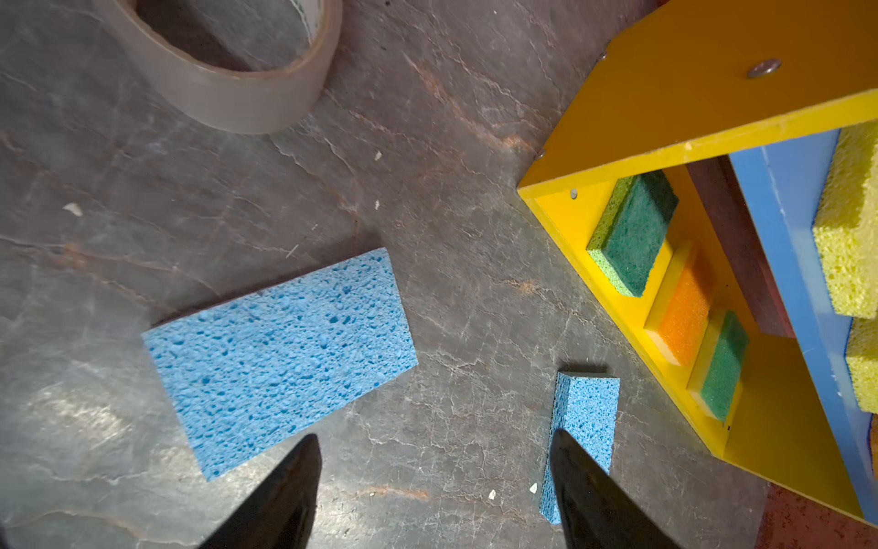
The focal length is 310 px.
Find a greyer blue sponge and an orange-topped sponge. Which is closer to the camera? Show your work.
Greyer blue sponge: at (266, 361), depth ≈ 16.0 cm
Orange-topped sponge: at (675, 326), depth ≈ 32.5 cm
Comparison: 16.0 < 32.5
Answer: greyer blue sponge
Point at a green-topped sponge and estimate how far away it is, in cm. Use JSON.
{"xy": [626, 241], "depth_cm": 27.8}
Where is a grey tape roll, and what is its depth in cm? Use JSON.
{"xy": [236, 101], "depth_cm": 13.5}
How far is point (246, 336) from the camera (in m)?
0.15
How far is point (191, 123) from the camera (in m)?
0.15
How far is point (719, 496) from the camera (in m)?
0.47
